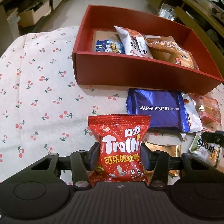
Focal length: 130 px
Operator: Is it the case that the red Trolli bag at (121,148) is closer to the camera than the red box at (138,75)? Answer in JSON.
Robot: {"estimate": true}
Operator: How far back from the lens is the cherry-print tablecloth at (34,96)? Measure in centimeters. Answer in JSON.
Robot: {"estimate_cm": 18.5}
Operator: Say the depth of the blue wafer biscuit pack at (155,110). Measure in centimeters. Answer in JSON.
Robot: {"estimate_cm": 19.1}
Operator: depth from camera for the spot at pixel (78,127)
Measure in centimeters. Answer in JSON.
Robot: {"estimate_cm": 17.7}
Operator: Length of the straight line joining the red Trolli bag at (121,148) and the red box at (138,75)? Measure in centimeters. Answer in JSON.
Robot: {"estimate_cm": 11.3}
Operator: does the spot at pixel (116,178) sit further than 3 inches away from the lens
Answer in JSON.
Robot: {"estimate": true}
